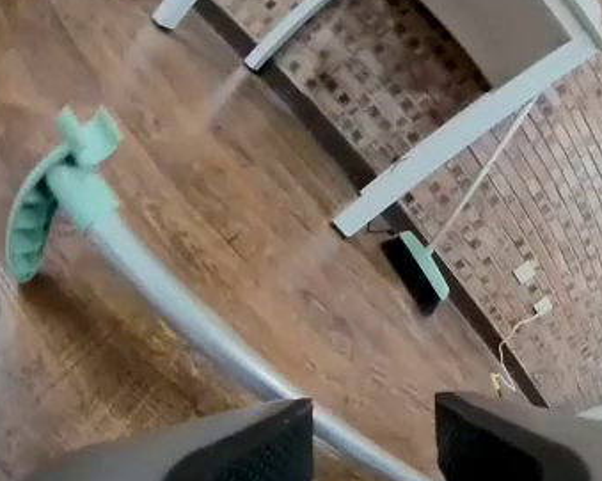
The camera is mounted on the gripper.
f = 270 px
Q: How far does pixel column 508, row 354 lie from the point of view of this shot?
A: 109.6 centimeters
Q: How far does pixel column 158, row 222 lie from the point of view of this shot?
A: 22.8 centimeters
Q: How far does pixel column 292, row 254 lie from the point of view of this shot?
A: 35.7 centimeters
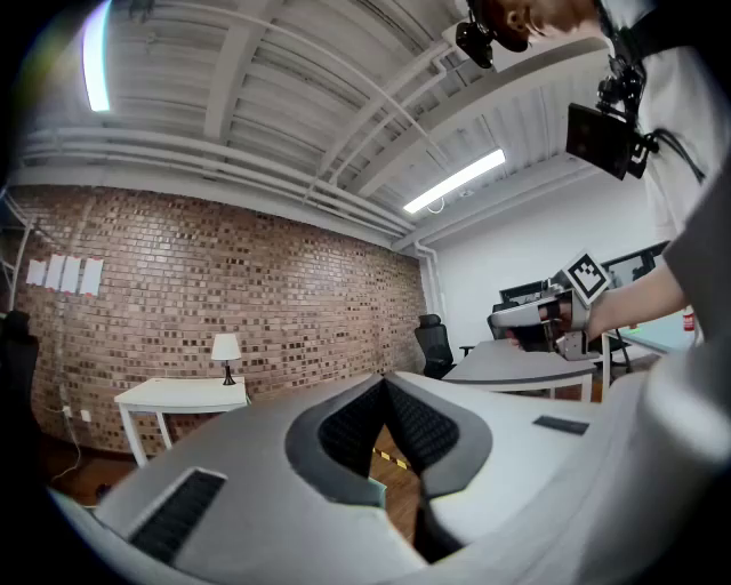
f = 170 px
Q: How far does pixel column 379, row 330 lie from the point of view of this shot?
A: 225.5 centimeters
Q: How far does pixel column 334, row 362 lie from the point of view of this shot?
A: 172.2 centimeters
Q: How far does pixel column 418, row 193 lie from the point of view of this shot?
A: 229.9 centimeters
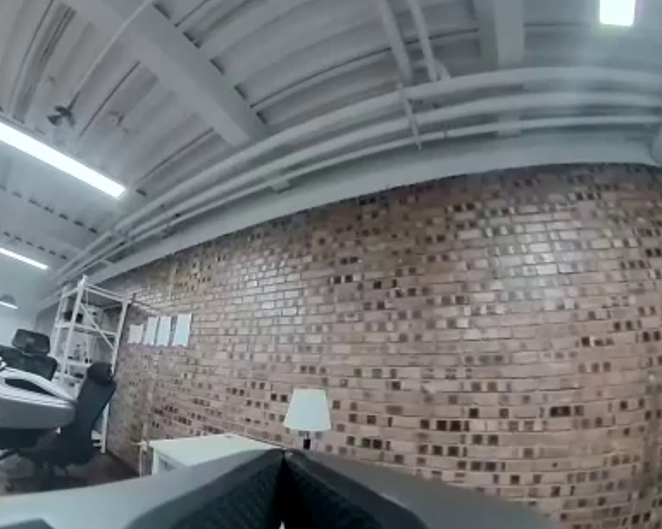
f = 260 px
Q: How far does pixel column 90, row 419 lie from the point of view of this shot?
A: 108.2 centimeters
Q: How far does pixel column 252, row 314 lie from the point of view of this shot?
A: 164.4 centimeters
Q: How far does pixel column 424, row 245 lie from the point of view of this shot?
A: 141.7 centimeters
